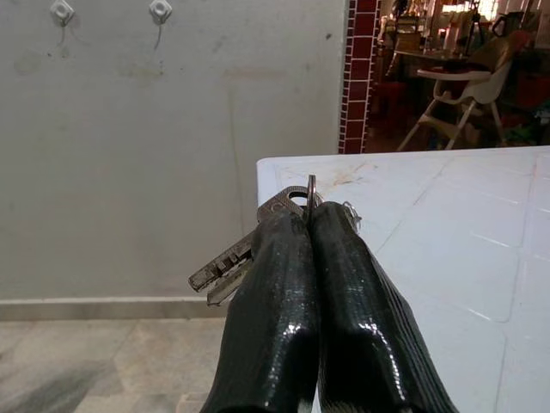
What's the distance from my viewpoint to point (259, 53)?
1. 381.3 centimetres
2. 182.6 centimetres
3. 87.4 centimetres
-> 3
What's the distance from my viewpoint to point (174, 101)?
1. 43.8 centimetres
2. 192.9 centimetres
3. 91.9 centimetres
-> 3
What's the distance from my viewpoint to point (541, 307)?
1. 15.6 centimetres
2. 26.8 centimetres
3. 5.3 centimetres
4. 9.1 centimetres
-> 2
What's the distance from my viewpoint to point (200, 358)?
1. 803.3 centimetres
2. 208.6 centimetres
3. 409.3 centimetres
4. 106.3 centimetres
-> 4
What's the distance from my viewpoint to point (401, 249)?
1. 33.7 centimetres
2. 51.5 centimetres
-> 1
